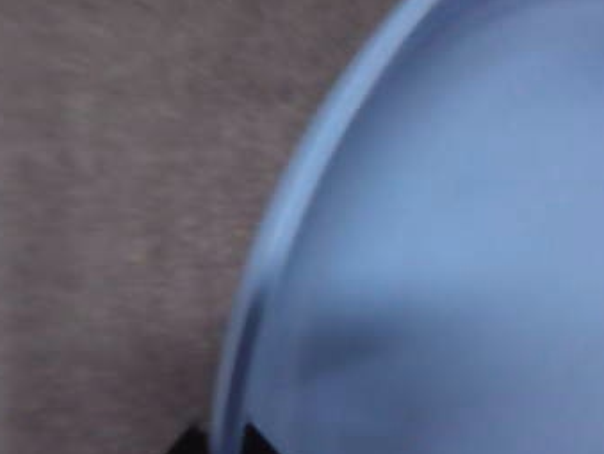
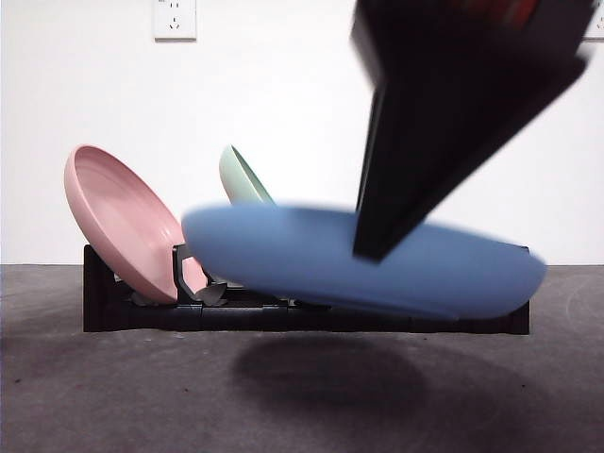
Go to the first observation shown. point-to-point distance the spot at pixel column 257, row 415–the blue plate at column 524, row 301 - 2.4 inches
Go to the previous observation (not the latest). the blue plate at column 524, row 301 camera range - 6.5 inches
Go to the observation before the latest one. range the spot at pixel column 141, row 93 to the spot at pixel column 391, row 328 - 3.8 inches
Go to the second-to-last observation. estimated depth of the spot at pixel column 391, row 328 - 6.0 inches
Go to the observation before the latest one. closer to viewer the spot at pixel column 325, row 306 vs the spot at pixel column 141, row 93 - The spot at pixel column 325, row 306
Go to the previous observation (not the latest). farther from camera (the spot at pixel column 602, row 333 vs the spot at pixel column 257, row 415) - The spot at pixel column 602, row 333
